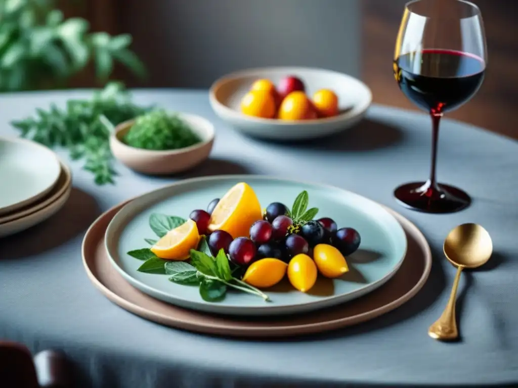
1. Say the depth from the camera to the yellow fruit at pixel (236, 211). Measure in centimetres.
The camera is 87.4 cm from the yellow fruit at pixel (236, 211).
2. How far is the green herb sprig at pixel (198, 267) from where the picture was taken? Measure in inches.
It's roughly 32.1 in from the lens.
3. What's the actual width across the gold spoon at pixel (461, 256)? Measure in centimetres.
3.3 cm wide.
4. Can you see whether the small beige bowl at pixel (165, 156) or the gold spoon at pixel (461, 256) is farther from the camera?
The small beige bowl sits farther back.
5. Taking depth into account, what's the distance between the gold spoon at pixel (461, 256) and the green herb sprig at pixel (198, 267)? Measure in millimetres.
Best guess: 233 mm.
